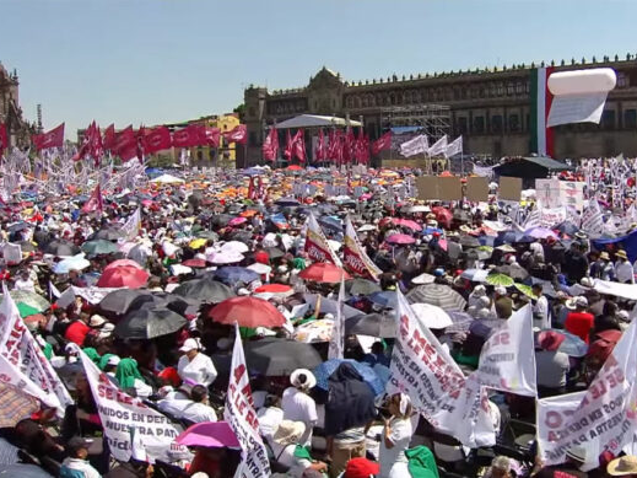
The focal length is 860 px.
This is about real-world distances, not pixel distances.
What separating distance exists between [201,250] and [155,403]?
8349 millimetres

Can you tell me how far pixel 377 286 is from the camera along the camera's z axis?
35.4ft

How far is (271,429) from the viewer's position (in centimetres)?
627

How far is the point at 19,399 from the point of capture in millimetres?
6065

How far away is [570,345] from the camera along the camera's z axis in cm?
793

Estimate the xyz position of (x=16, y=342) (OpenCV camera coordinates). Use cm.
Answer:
(-245, 84, 691)

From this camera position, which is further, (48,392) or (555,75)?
(555,75)

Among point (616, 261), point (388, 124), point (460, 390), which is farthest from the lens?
point (388, 124)

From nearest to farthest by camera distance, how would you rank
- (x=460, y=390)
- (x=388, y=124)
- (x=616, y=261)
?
(x=460, y=390), (x=616, y=261), (x=388, y=124)

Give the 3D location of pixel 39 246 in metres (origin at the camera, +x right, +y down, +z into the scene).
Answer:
(-5.69, 0.15, 17.39)

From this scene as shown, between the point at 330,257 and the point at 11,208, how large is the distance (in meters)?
17.9

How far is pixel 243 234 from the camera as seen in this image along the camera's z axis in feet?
54.2

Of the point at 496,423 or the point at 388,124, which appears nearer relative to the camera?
the point at 496,423

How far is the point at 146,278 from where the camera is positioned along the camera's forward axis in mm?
11555

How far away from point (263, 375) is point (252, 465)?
2.19 metres

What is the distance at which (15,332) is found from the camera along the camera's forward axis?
6955 mm

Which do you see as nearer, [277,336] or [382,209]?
[277,336]

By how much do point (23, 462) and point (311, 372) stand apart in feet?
7.77

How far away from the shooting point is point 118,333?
8.55m

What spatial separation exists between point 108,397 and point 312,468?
1451 mm

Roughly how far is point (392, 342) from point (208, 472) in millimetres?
3617

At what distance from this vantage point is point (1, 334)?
7125mm

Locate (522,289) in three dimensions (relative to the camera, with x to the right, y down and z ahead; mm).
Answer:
(2462, 608, 10370)
